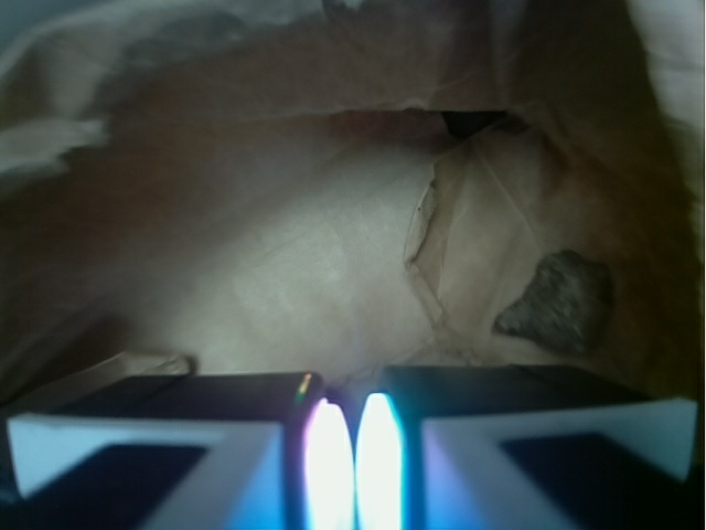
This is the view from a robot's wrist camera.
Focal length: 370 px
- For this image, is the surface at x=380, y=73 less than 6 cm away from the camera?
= no
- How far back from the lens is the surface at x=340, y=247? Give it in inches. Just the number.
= 5.8
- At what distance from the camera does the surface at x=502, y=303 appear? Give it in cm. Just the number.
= 13.8
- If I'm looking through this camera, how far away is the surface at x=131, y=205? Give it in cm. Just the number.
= 12.8
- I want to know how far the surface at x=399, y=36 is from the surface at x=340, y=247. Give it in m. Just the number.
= 0.085
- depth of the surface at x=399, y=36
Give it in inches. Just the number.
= 2.9
